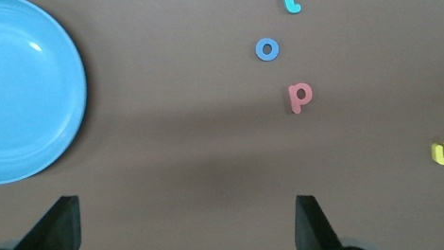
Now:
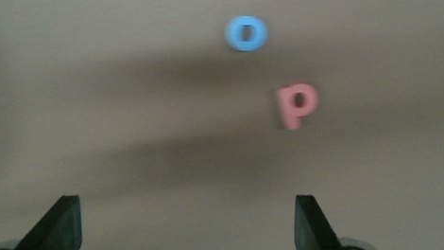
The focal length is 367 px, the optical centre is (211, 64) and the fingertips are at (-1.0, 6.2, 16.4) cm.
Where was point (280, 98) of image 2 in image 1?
[289, 92]
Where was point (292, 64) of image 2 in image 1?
[297, 70]
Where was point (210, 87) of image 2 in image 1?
[243, 83]
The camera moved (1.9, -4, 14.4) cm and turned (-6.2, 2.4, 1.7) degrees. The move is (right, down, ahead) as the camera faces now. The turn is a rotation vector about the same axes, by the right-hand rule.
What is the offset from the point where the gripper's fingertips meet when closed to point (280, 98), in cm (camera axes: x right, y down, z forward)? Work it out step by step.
In image 1: (289, 92)
Lens distortion: small
Without the rotation = (289, 92) rotated by (6.2, -2.4, -1.7) degrees = (273, 50)
Parallax in y = 50 - 98 = -48 px
Pixels from centre = 50 - 64 = -14 px
Depth = (focal length * move down - pixels from centre * move ahead) / parallax = (367 * (-4) - (-14) * 14.4) / (-48) = (-1468 - (-201.6)) / (-48) = -1266.4 / (-48) = 26.4 cm
Right of the camera = (x - centre x) * depth / focal length = (280 - 211) * 26.4 / 367 = 5.0 cm
Down from the camera = (y - centre y) * depth / focal length = (98 - 64) * 26.4 / 367 = 2.4 cm
Offset = (right, down, depth) - fingertips = (5.0, 2.4, 26.4) - (-1.0, 6.2, 16.4) = (6.0, -3.8, 10.0) cm
If I closed now, would that point be between the fingertips? no
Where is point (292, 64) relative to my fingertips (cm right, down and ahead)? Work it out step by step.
In image 1: (297, 70)
Lens distortion: small
Without the rotation = (297, 70) rotated by (6.2, -2.4, -1.7) degrees = (281, 28)
Parallax in y = 28 - 64 = -36 px
Pixels from centre = 28 - 64 = -36 px
Depth = (focal length * move down - pixels from centre * move ahead) / parallax = (367 * (-4) - (-36) * 14.4) / (-36) = (-1468 - (-518.4)) / (-36) = -949.6 / (-36) = 26.4 cm
Right of the camera = (x - centre x) * depth / focal length = (292 - 211) * 26.4 / 367 = 5.8 cm
Down from the camera = (y - centre y) * depth / focal length = (64 - 64) * 26.4 / 367 = 0.0 cm
Offset = (right, down, depth) - fingertips = (5.8, 0.0, 26.4) - (-1.0, 6.2, 16.4) = (6.8, -6.2, 10.0) cm
If I closed now, would that point be between the fingertips? no
